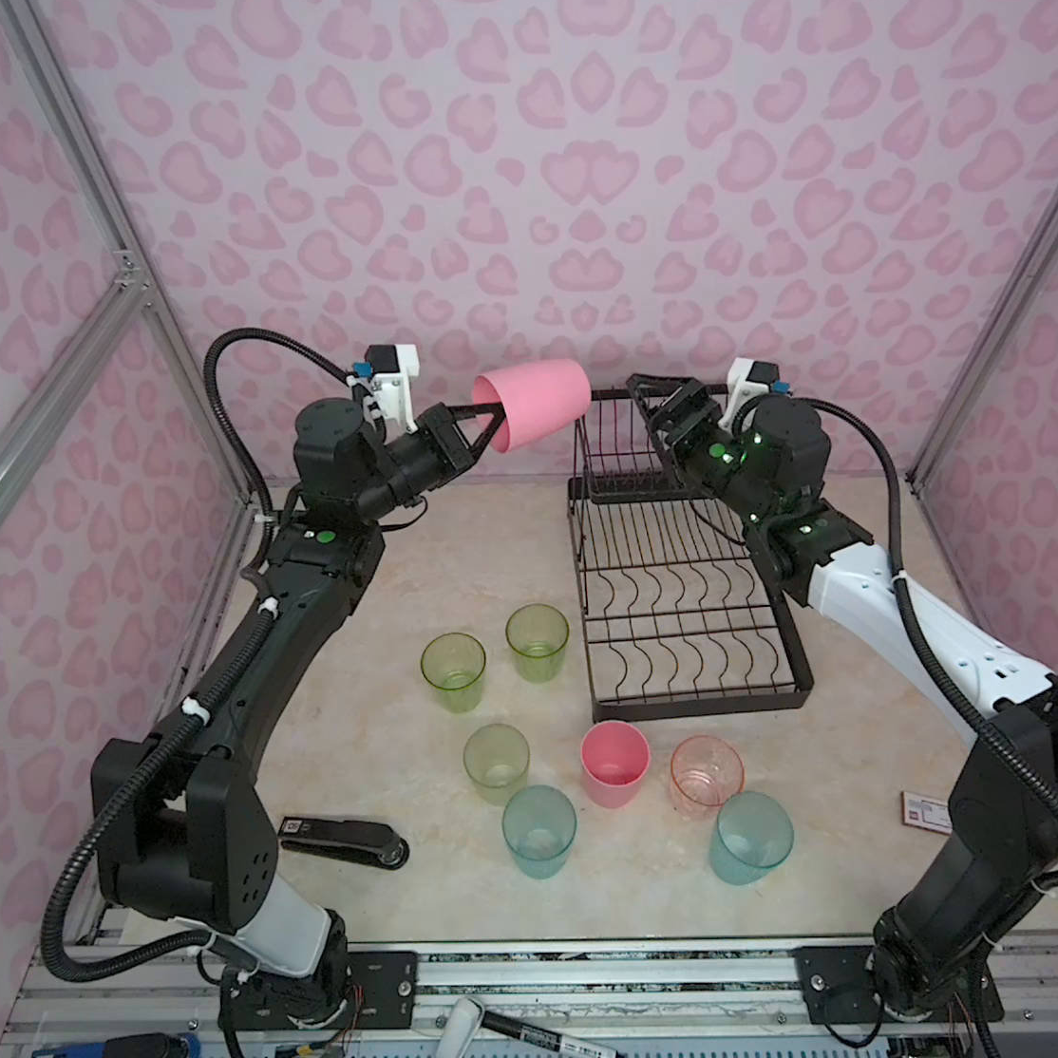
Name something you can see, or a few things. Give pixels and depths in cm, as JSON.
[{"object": "orange translucent cup", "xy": [706, 770], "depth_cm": 89.6}, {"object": "yellow-green cup", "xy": [496, 765], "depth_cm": 89.8}]
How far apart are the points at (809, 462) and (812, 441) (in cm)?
1.7
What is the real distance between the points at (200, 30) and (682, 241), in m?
0.604
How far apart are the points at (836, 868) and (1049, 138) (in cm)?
90.5
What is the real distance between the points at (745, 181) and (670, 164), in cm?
9.9
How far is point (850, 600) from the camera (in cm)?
57.7
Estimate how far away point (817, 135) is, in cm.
85.8
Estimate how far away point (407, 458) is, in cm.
66.7
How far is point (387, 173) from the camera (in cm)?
88.2
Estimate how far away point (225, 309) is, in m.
1.010
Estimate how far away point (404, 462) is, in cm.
66.5
